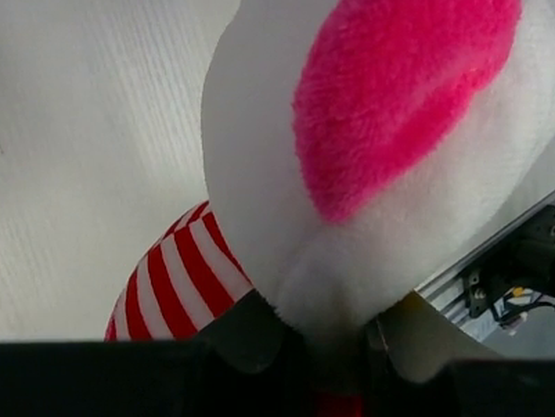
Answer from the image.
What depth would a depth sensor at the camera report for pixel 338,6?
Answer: approx. 78 mm
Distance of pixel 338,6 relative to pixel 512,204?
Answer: approx. 631 mm
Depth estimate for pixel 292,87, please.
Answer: approx. 82 mm
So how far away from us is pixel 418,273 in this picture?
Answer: approx. 93 mm
